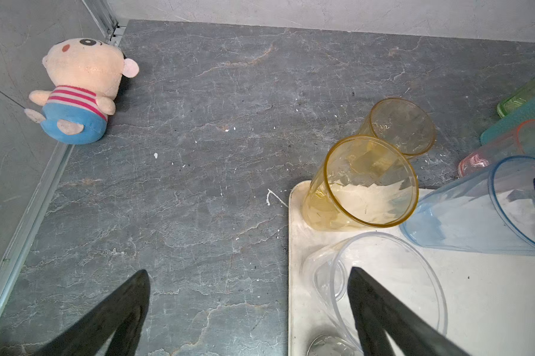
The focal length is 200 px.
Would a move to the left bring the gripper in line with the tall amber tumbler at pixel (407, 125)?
no
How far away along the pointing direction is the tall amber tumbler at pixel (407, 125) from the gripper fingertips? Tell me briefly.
Something like 215 millimetres.
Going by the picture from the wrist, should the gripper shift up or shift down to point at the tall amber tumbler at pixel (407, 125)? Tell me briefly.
Head up to aim at the tall amber tumbler at pixel (407, 125).
